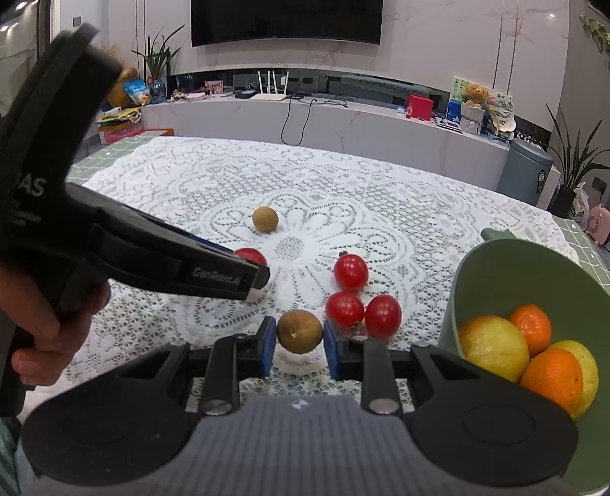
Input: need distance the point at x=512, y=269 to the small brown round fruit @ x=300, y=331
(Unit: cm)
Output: 17.8 cm
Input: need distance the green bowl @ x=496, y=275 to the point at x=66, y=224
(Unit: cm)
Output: 25.7 cm
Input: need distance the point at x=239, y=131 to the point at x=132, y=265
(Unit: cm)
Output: 172.8 cm
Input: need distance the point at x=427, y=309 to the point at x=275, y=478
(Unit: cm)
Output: 22.8 cm
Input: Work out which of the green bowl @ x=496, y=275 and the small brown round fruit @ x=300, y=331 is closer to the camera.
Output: the small brown round fruit
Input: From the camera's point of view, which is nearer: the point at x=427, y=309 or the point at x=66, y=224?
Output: the point at x=66, y=224
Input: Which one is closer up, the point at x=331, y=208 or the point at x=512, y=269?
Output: the point at x=512, y=269
